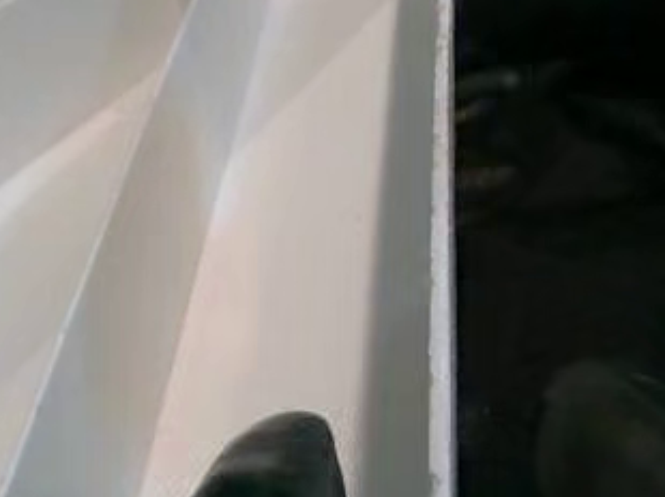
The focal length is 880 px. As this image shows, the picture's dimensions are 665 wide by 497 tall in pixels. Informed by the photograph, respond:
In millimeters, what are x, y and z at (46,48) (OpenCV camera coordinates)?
(-64, -45, 202)

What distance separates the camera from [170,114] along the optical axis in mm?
171

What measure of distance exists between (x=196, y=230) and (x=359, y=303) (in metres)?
0.04

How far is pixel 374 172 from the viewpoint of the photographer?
0.18 m

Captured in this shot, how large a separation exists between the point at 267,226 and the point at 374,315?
34 millimetres

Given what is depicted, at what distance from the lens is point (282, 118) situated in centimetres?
19.8

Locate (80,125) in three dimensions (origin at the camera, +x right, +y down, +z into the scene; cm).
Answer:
(-5.9, -2.9, 21.0)

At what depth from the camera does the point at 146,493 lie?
0.436 feet

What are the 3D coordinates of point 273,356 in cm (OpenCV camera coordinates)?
(-1.0, 1.9, 15.1)

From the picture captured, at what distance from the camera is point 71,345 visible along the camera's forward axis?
130 millimetres

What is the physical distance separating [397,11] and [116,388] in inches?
4.88

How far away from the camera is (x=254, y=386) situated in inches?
5.77

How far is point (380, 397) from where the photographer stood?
0.458 feet

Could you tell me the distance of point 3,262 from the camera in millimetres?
182

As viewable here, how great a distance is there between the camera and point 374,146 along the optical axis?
18.6 cm
